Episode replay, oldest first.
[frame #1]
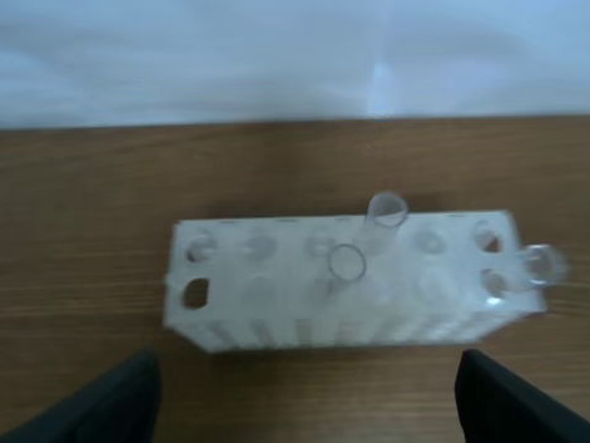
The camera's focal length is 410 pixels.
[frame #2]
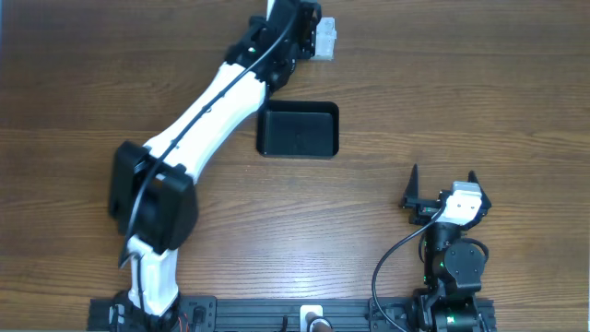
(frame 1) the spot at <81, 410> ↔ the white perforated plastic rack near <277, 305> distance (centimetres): 13.4
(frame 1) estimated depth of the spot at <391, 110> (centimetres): 35.5
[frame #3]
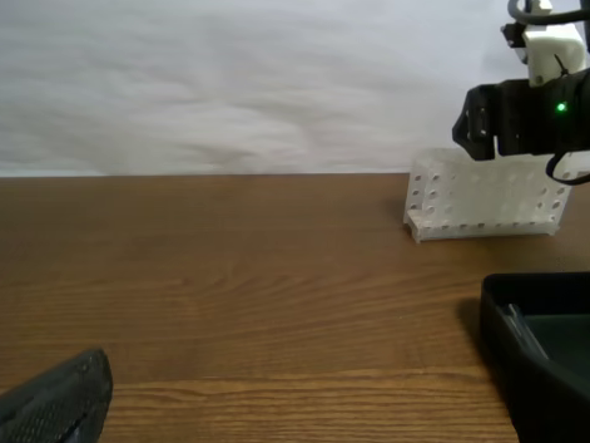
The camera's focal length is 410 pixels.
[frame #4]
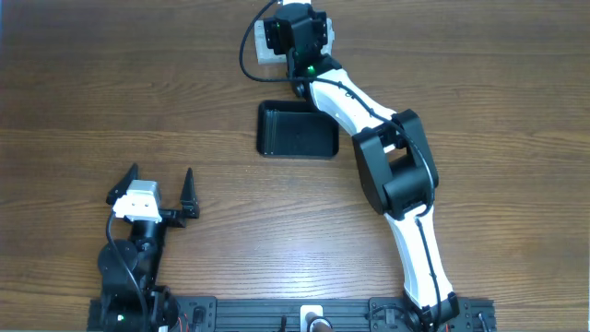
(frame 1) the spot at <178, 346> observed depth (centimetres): 27.7
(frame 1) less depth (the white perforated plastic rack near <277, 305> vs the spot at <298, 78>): white perforated plastic rack near <277, 305>
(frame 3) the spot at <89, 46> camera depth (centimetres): 54.0
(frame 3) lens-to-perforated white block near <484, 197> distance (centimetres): 44.7
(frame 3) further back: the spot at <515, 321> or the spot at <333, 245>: spot at <333, 245>
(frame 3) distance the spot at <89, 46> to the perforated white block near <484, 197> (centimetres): 53.1
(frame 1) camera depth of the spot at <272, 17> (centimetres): 27.3
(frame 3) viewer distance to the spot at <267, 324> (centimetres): 35.1
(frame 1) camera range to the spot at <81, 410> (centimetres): 6.8
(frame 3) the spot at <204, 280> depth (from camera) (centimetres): 40.6
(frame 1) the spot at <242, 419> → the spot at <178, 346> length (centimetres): 6.5
